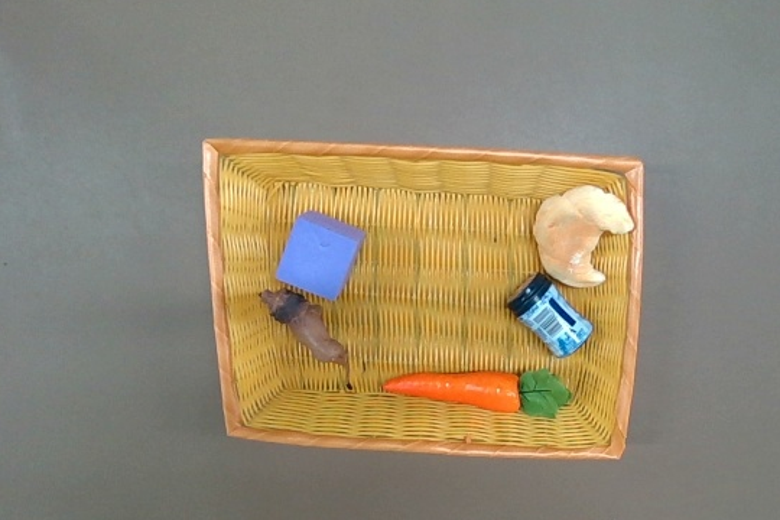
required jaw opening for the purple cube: 6 centimeters
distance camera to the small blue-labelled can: 53 centimeters
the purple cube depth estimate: 51 centimeters
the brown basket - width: 39 centimeters
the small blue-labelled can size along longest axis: 8 centimeters
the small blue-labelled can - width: 4 centimeters
